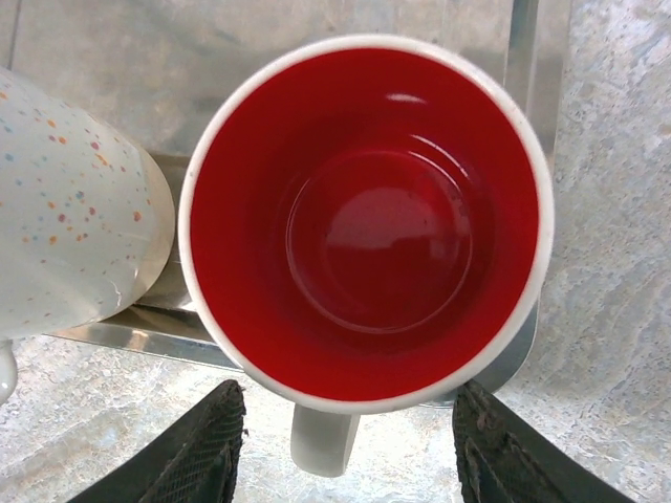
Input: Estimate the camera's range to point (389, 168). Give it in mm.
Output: 137 mm
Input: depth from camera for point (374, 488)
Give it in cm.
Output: 16.7 cm
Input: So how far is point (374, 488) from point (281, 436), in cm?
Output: 4.4 cm
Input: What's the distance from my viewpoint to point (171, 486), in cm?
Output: 6.1 cm
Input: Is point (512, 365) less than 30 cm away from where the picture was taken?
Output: yes
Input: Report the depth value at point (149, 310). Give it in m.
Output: 0.188 m
